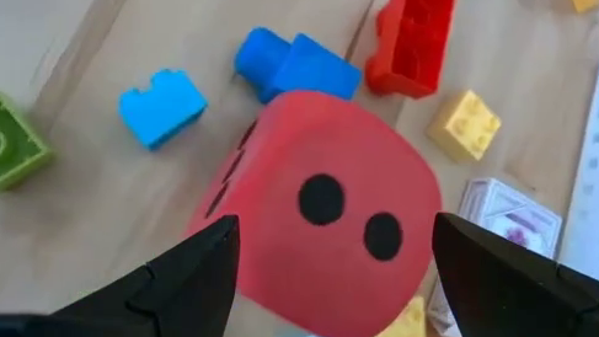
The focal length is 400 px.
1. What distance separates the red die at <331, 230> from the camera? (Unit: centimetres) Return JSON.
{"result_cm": 13.8}
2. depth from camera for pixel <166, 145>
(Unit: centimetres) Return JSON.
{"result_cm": 19.7}
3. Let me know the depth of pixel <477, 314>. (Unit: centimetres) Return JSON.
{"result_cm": 8.5}
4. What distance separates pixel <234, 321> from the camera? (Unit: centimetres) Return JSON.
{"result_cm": 20.4}
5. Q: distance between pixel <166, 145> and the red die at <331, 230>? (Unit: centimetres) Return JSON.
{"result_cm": 10.2}
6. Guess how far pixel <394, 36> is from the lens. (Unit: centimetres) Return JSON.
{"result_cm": 20.3}
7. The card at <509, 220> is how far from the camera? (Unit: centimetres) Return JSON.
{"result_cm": 24.5}
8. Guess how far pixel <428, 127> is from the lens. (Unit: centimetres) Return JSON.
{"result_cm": 24.9}
